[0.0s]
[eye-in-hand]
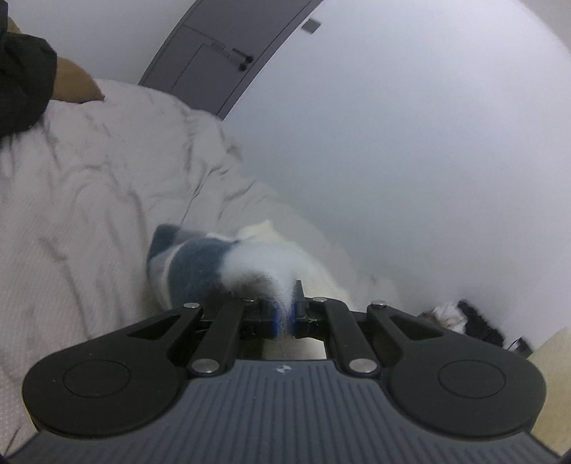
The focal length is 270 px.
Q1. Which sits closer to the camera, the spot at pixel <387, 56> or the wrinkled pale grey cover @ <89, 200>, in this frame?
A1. the wrinkled pale grey cover @ <89, 200>

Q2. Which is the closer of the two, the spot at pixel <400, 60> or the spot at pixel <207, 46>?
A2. the spot at pixel <400, 60>

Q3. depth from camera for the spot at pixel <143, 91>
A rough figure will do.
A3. 814mm

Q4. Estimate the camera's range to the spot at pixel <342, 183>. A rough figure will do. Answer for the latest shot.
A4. 1311mm

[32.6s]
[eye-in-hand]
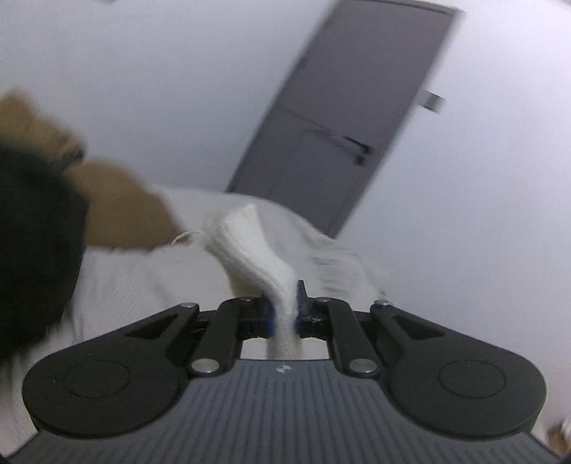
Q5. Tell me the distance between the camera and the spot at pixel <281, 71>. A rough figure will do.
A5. 1511mm

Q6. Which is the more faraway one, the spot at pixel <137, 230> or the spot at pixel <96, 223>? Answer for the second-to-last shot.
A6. the spot at pixel <137, 230>

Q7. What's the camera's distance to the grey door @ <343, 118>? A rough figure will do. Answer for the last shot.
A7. 1325mm

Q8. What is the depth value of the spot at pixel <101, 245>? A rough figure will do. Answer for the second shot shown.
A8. 340mm

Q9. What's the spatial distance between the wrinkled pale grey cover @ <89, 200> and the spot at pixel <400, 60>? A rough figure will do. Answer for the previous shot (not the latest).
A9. 1457mm

